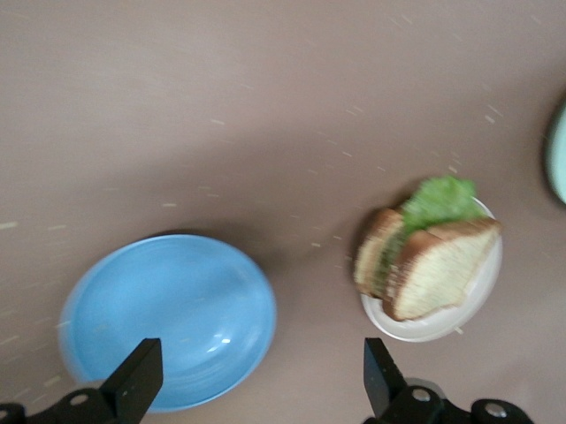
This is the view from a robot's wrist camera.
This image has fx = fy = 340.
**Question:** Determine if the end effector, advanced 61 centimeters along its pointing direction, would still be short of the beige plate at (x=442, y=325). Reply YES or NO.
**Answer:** NO

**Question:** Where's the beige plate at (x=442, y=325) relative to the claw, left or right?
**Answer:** Hmm, right.

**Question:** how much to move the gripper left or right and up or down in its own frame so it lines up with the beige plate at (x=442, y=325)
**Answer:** Move 22.3 centimeters right and 11.3 centimeters down.

